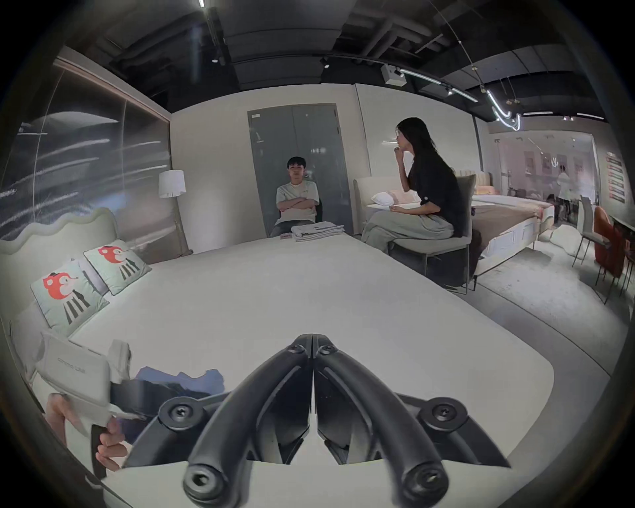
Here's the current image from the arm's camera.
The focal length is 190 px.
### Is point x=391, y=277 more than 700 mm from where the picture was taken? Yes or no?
no

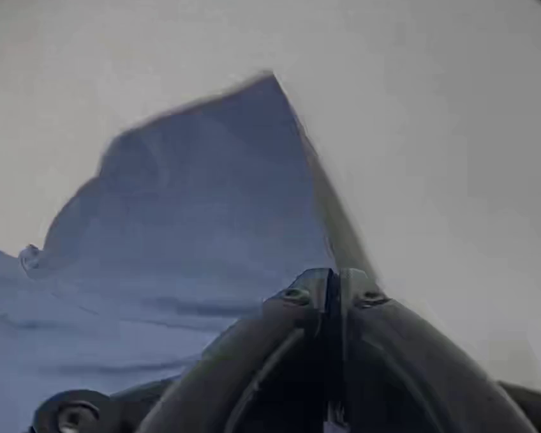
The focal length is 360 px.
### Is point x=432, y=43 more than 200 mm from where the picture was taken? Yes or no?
yes

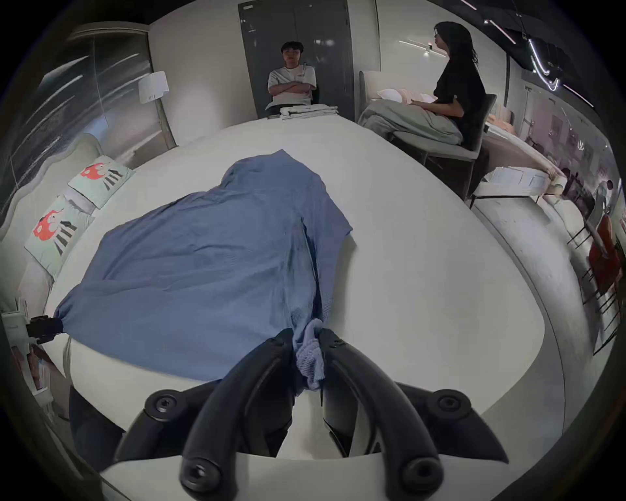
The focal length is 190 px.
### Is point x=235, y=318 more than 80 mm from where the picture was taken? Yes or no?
yes

